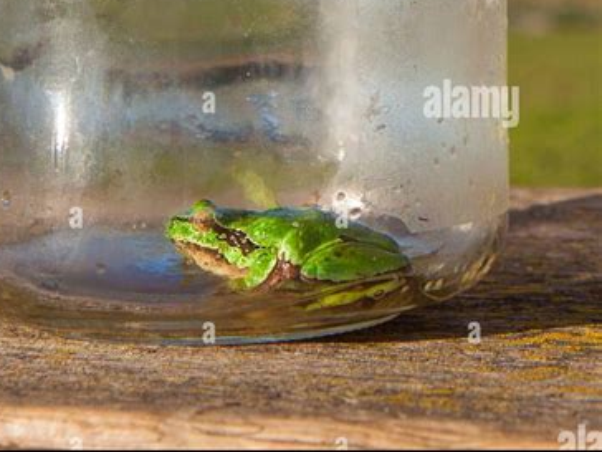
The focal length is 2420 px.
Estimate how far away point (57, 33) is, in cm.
39.8
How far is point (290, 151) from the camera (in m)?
0.400
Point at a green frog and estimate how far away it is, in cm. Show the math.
Location: (291, 250)
Opposite edges: (166, 229), (409, 272)
Apparent size = sqrt((409 - 166)**2 + (272 - 229)**2) = 247 px
Real size ~ 4.0 cm
Depth = focal length * real size / apparent size = 2420 * 4.0 / 247 = 39.2 cm
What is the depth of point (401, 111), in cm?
40.7
